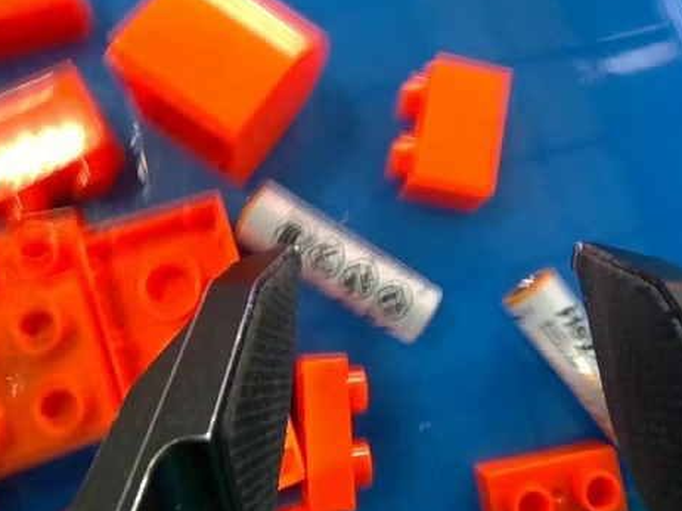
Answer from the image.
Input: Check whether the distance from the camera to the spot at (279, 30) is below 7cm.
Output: nope
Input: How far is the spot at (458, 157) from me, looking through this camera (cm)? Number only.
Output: 13.8
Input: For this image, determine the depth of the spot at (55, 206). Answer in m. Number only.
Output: 0.132
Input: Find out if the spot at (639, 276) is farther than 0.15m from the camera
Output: nope
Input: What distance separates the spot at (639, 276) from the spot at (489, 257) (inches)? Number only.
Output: 2.7
